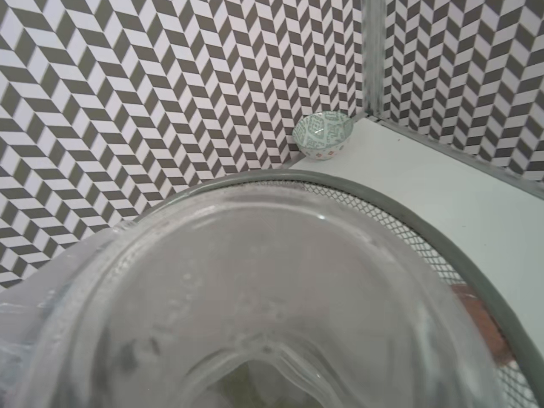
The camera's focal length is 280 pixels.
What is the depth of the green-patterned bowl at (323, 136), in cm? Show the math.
Actual span ≈ 8.4 cm
Edge pixels: (307, 115), (341, 150)
Span in the image = √((341 − 307)² + (150 − 115)²) = 49 px
Depth = focal length × actual span / span in the image = 280 × 8.4 / 49 = 48.0 cm
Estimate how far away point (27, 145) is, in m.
0.353
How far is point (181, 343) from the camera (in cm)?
8.2
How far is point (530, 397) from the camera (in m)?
0.076
